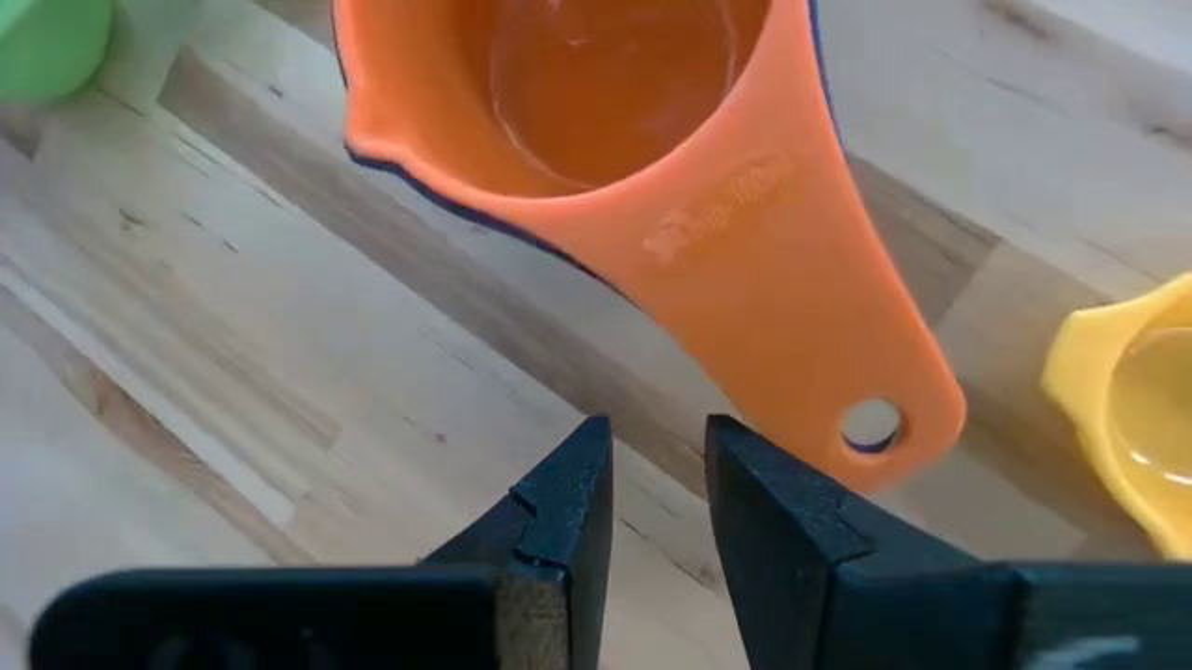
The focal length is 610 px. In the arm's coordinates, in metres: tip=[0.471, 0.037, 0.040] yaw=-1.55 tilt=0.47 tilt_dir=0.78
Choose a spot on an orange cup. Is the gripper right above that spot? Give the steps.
Orange cup: pixel (609, 121)
Where the gripper would land: (707, 406)
Error right in the image ≈ -0.024 m
Error up in the image ≈ 0.070 m
Image right, in the arm's axes = (cos(yaw), sin(yaw)) = (cos(-1.55), sin(-1.55)) = (0.021, -1.000)
Image up, in the arm's axes = (-sin(yaw), cos(yaw)) = (1.000, 0.021)
Move = error right × image right + error up × image up = -0.024 × (0.021, -1.000) + 0.070 × (1.000, 0.021) = (0.069, 0.025) m
Goal = tip + move = (0.471, 0.037) + (0.069, 0.025) = (0.540, 0.062) m
Length of the move = √(0.069² + 0.025²) = 0.073 m
Lined up (within 0.02 m)? 0.073 ≥ 0.02, so no
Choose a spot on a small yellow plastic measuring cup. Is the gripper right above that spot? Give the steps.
Small yellow plastic measuring cup: pixel (1120, 361)
Where the gripper would land: (707, 406)
Error right in the image ≈ 0.080 m
Error up in the image ≈ 0.013 m
Image right, in the arm's axes = (cos(yaw), sin(yaw)) = (cos(-1.55), sin(-1.55)) = (0.021, -1.000)
Image up, in the arm's axes = (-sin(yaw), cos(yaw)) = (1.000, 0.021)
Move = error right × image right + error up × image up = 0.080 × (0.021, -1.000) + 0.013 × (1.000, 0.021) = (0.015, -0.080) m
Goal = tip + move = (0.471, 0.037) + (0.015, -0.080) = (0.486, -0.043) m
Length of the move = √(0.015² + (-0.080)²) = 0.081 m
Lined up (within 0.02 m)? 0.081 ≥ 0.02, so no
